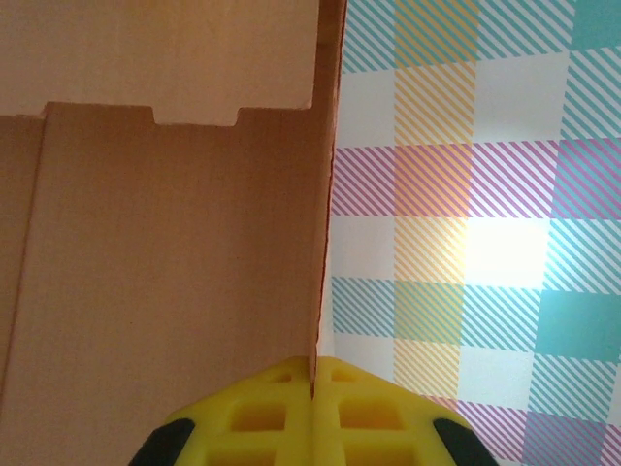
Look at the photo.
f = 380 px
Q1. distance camera the point at (169, 316)
(A) 26.4 cm
(B) 15.4 cm
(C) 45.3 cm
A1. B

Q2. please estimate depth for the paper box near (165, 272)
(A) 7.4 cm
(B) 15.6 cm
A2. B

Q3. Quick one: depth of the point at (166, 320)?
(A) 8.6 cm
(B) 15.4 cm
A3. B

Q4. Please tell me the depth of the point at (414, 301) as seen from the camera.
(A) 199.1 cm
(B) 25.7 cm
(C) 100.6 cm
(D) 50.9 cm
A4. D

Q5. What's the depth of the point at (504, 315) in this frame?
(A) 99.0 cm
(B) 68.7 cm
(C) 33.1 cm
(D) 47.7 cm
A5. D

Q6. the depth at the point at (63, 300)?
(A) 9.8 cm
(B) 41.4 cm
(C) 25.6 cm
(D) 15.9 cm
A6. D

Q7. Say which is nearer to the lens: the point at (423, 282) or the point at (234, 100).
(A) the point at (234, 100)
(B) the point at (423, 282)
A7. A

